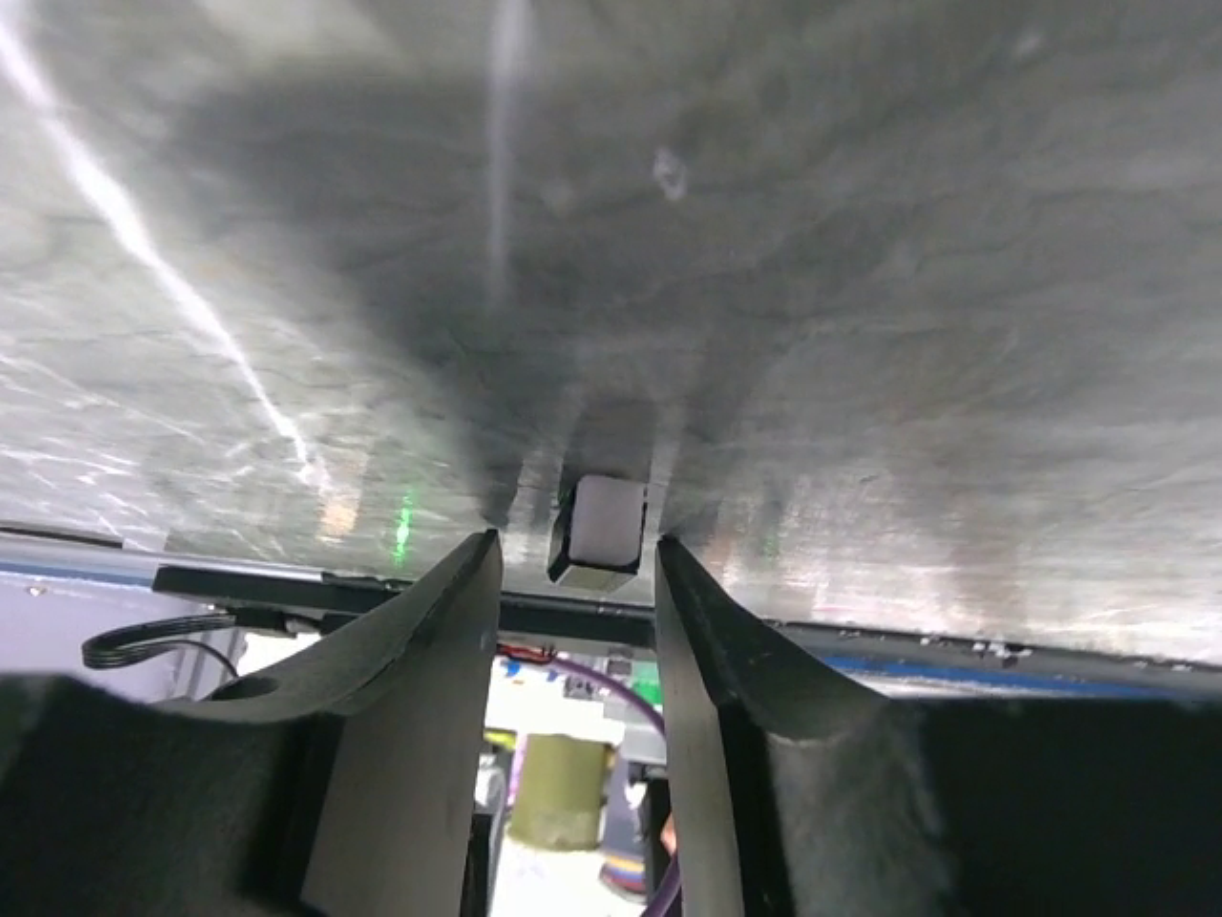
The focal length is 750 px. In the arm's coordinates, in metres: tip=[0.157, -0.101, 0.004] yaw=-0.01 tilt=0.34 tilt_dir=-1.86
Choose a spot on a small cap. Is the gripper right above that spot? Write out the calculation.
Small cap: at (602, 526)
Where the gripper would land: (581, 535)
Error right in the image ≈ 0.006 m
Error up in the image ≈ 0.041 m
Image right, in the arm's axes = (cos(yaw), sin(yaw)) = (cos(-0.01), sin(-0.01)) = (1.000, -0.010)
Image up, in the arm's axes = (-sin(yaw), cos(yaw)) = (0.010, 1.000)
Move = error right * image right + error up * image up = 0.006 * (1.000, -0.010) + 0.041 * (0.010, 1.000) = (0.006, 0.041) m
Goal = tip + move = (0.157, -0.101) + (0.006, 0.041) = (0.163, -0.060) m
Length of the move = sqrt(0.006^2 + 0.041^2) = 0.041 m
Lined up (within 0.02 m)? 0.041 >= 0.02, so no
